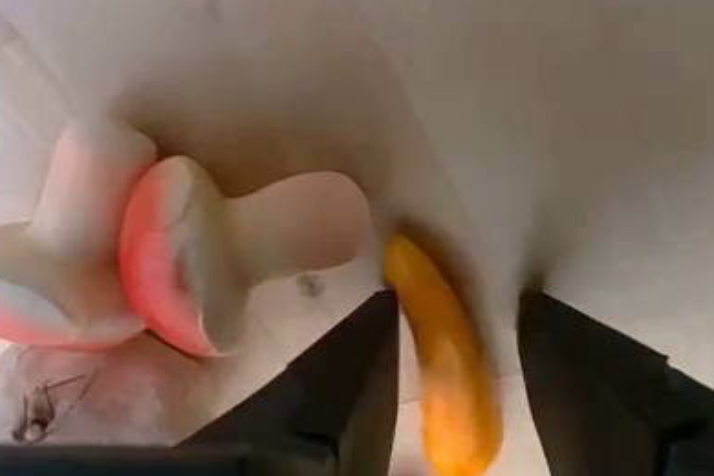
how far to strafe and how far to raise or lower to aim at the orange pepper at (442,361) Left 6 mm, then down 4 mm.
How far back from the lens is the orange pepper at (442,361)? 103 mm.
